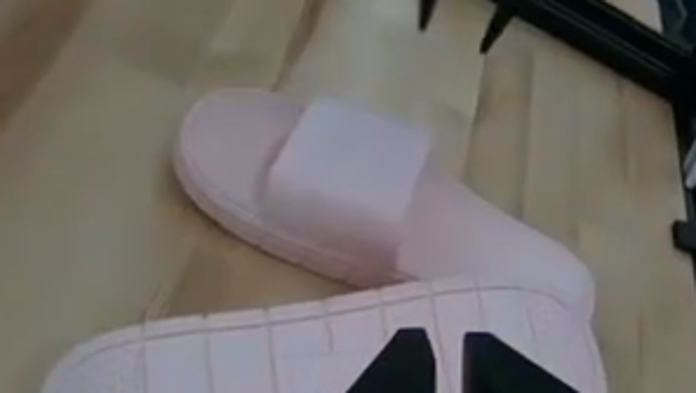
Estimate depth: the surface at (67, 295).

34.5 cm

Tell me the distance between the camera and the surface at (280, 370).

30.6 cm

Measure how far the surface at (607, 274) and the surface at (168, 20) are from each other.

33.6 cm

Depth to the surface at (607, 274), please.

51.9 cm

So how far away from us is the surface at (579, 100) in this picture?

64.6 cm

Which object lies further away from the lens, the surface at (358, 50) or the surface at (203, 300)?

The surface at (358, 50)

